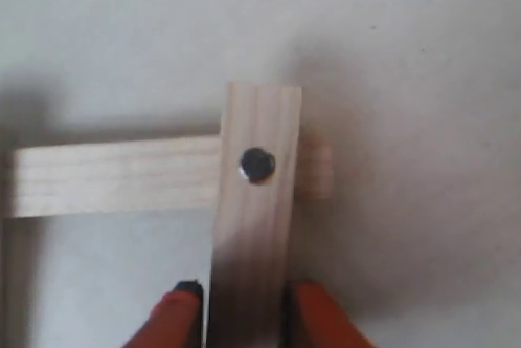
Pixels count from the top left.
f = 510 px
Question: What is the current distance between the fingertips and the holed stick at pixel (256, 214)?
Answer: Approx. 2.7 centimeters.

